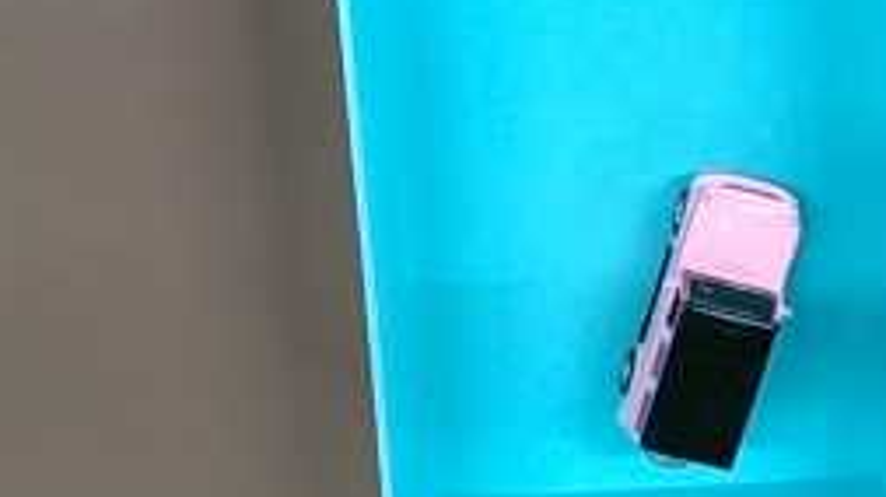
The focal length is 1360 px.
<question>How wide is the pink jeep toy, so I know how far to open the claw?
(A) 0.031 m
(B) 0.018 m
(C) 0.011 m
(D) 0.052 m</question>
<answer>(D) 0.052 m</answer>
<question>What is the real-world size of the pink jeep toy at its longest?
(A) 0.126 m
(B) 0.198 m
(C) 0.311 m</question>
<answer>(A) 0.126 m</answer>
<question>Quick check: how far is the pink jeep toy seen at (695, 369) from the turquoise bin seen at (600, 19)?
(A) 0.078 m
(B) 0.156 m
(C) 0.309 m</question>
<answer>(B) 0.156 m</answer>
